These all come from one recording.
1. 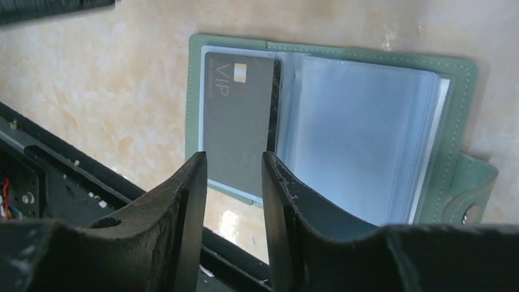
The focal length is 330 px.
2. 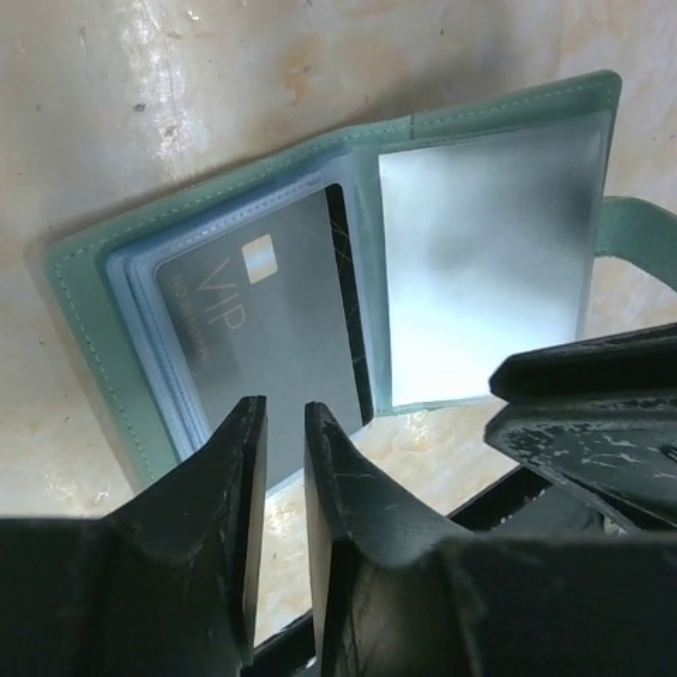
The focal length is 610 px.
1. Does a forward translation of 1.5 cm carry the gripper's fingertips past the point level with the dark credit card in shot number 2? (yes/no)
no
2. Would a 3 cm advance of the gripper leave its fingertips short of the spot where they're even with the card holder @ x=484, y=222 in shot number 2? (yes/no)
yes
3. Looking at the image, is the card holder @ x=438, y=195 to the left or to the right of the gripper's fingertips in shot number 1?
right
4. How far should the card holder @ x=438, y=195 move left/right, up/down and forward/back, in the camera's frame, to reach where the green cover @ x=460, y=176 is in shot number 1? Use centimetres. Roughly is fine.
right by 1 cm; up by 1 cm; back by 0 cm
